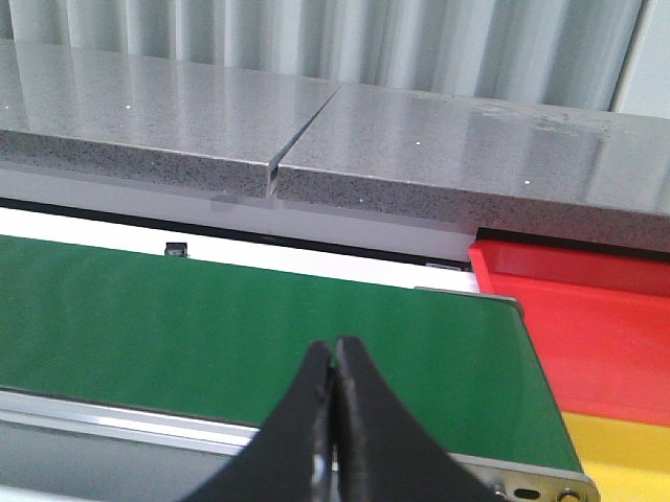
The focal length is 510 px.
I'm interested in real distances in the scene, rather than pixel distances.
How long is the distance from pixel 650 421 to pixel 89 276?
377 millimetres

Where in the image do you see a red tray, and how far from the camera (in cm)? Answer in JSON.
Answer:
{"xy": [586, 335], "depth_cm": 46.2}

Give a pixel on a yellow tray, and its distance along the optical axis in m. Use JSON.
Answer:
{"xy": [623, 451], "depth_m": 0.329}

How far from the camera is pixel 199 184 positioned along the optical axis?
54.5 centimetres

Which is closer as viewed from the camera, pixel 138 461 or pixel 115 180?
pixel 138 461

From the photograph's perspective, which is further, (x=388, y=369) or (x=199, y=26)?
(x=199, y=26)

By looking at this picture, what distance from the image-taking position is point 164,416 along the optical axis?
0.252 meters

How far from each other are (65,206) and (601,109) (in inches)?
36.17

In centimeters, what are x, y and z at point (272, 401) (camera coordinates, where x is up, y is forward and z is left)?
(-8.3, 26.5, 3.0)

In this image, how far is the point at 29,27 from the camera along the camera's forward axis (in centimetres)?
101.5

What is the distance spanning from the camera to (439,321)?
34.3cm

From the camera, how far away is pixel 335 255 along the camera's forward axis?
563 mm

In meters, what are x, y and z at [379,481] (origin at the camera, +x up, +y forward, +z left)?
(-0.030, 0.064, -0.006)

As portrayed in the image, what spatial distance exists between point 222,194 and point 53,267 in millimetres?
214

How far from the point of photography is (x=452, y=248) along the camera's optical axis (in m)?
0.557

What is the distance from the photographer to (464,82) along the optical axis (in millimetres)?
980

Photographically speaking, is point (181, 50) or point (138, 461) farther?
point (181, 50)

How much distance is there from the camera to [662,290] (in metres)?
0.531

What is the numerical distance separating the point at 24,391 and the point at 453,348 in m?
0.236
